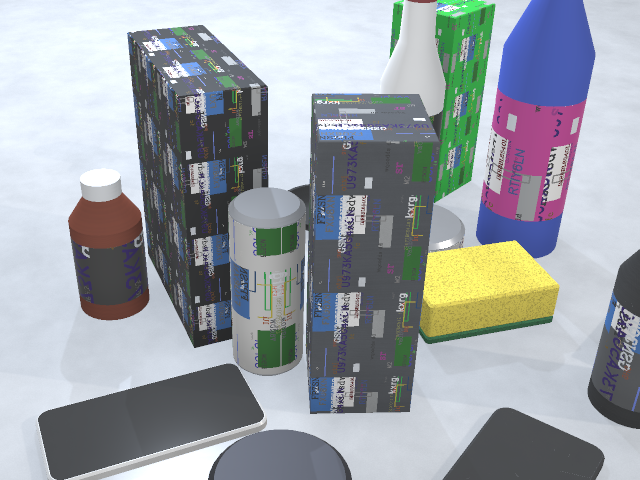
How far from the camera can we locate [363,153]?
0.47m

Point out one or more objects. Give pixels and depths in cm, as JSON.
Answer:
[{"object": "bottle", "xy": [108, 248], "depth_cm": 62.4}, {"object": "phone", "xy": [148, 423], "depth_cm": 54.9}]

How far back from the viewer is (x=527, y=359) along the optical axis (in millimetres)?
631

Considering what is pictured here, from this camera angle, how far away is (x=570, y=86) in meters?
0.67

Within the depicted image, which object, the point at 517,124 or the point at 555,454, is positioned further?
the point at 517,124

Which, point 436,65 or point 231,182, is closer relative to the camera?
point 231,182

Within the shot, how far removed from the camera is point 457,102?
802mm

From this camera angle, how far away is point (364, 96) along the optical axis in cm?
52.6

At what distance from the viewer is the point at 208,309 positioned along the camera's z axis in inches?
24.32

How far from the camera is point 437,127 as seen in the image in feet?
2.49

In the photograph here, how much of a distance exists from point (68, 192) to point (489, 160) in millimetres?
425

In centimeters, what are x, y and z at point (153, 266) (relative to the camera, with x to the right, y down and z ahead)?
(-14.8, 2.4, 72.8)

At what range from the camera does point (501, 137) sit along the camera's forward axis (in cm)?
71.3

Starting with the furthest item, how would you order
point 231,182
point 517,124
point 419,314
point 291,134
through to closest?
point 291,134, point 517,124, point 231,182, point 419,314

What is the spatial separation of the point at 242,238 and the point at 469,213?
0.35m

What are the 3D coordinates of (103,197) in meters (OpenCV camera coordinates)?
(-0.163, -0.032, 0.616)

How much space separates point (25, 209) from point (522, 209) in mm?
478

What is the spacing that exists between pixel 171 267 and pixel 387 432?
21.9cm
